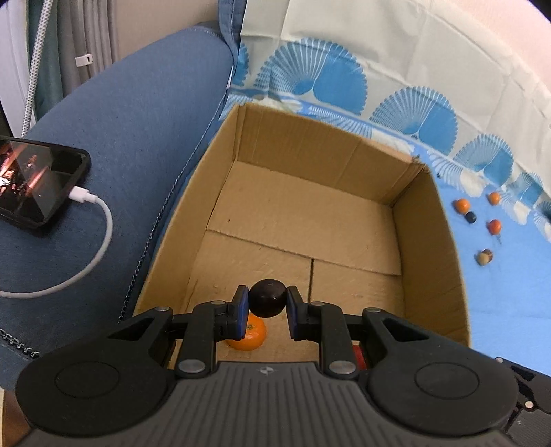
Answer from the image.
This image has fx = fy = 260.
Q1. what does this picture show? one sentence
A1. A black gripper holds a small dark ball-like object over an open cardboard box, with a plugged-in phone on the left and small round items scattered on a blue patterned surface to the right.

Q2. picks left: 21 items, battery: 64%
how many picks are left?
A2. 21 items

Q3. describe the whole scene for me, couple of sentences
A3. A black gripper is holding a small dark round object above an open cardboard box, with an orange round item and something red partly visible inside the box. To the left, a phone with a white cable plugged in rests on a dark blue padded surface. On the right is a blue surface with a fan-like pattern and several small round objects in orange, dark and tan.

Q4. What distance is the box located at (310, 144) from the camera at in inches?
A4. The range from the camera to the box located at (310, 144) is 12.9 inches.

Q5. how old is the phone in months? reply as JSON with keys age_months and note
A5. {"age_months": null, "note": "can't tell the phone's age from a photo"}

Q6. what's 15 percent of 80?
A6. 15 percent of 80 is 12.

